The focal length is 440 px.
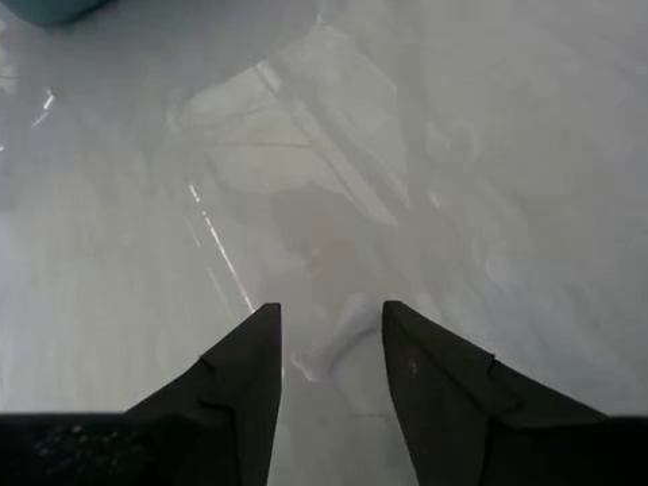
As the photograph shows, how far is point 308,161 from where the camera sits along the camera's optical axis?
124 millimetres

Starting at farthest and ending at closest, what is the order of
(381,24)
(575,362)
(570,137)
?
(381,24), (570,137), (575,362)

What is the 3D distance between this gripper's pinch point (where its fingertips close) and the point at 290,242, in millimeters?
23

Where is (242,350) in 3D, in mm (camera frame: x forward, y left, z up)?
(77, 15, -19)

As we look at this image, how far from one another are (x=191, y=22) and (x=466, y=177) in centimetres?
12.8

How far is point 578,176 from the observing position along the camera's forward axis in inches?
4.36

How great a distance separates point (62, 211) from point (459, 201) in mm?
123

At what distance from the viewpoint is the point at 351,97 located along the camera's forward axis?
0.450ft

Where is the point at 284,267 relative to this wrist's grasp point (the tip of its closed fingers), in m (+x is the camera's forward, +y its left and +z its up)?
(0.001, 0.013, 0.014)

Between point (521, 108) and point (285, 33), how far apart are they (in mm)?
85

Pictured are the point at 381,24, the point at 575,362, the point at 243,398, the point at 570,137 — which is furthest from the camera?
the point at 381,24

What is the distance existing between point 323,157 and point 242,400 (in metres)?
0.079

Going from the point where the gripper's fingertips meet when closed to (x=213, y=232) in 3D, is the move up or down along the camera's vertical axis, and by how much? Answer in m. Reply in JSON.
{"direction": "up", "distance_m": 0.023}

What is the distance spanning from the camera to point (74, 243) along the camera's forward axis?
0.432 ft

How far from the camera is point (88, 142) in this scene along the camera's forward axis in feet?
0.493

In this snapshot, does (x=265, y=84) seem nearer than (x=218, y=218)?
No

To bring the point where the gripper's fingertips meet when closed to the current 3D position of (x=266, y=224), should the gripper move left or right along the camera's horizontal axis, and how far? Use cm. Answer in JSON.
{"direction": "left", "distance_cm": 1.8}

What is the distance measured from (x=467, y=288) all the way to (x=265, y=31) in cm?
11.8

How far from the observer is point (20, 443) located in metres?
0.033

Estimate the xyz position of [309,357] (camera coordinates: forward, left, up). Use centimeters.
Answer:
(9.9, 0.3, -2.6)

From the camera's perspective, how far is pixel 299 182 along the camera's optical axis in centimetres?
12.1

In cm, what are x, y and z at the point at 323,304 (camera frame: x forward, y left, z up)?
(10.4, 0.0, -1.5)

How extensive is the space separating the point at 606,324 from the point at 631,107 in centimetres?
5.9

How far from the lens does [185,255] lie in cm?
12.0

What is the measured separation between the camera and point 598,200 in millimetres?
106

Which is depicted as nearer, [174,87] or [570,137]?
[570,137]
